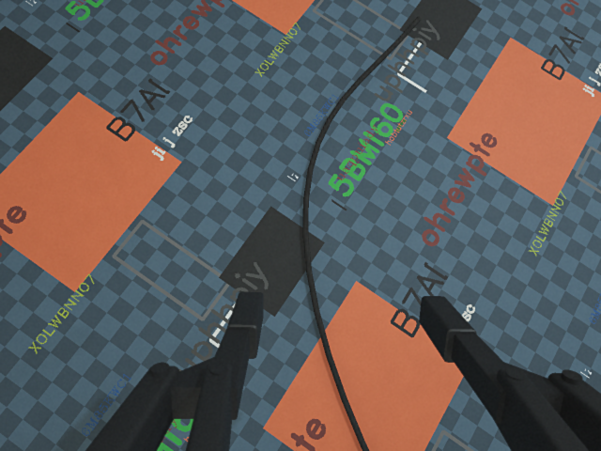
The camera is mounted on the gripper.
camera to pixel column 176, row 236 distance pls
Report lengths in cm. Digits only.
=> 26.9
How far is pixel column 49, row 69 from where the picture was taken (cm)? Digits only.
=> 29.0
Figure out whether pixel column 122, row 361 or pixel column 533, row 246 is nearer the camera.
=> pixel column 122, row 361
Along the viewing direction, how far away is pixel column 13, row 74 (cm)? Digits only.
=> 28.7
Pixel column 49, row 69 to pixel column 122, row 361, how far (cm)? Digits only.
=> 21.9
What's the range from the camera to pixel column 259, row 20 (cm)? Digits only.
=> 31.2
For this image, determine the depth of pixel column 548, row 264. Report lengths in cm. Digits only.
=> 28.4
